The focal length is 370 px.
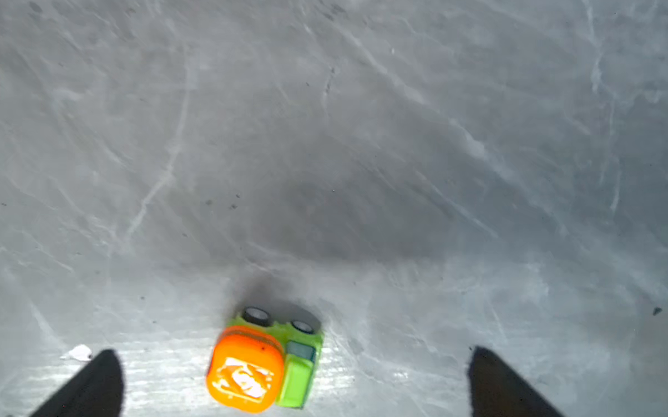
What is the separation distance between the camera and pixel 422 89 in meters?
0.196

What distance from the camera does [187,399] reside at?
185 millimetres

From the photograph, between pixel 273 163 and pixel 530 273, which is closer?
pixel 273 163

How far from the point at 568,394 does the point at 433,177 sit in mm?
125

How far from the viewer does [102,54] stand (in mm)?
166

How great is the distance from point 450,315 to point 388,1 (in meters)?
0.155

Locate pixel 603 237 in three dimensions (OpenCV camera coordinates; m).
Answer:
(0.142, 0.012, 0.218)

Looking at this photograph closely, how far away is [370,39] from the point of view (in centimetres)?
18.9

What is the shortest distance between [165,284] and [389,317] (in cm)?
11.2

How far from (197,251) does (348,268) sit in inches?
2.97

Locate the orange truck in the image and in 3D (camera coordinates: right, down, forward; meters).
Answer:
(263, 372), at (-0.029, 0.059, 0.155)

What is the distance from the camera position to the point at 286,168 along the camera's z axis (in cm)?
18.6

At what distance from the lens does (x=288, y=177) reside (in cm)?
18.6

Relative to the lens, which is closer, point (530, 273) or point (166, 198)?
point (166, 198)

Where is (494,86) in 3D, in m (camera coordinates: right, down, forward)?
(0.084, -0.062, 0.203)

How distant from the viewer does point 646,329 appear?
225 mm

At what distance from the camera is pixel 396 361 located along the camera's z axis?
202 millimetres

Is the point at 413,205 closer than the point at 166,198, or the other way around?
the point at 166,198
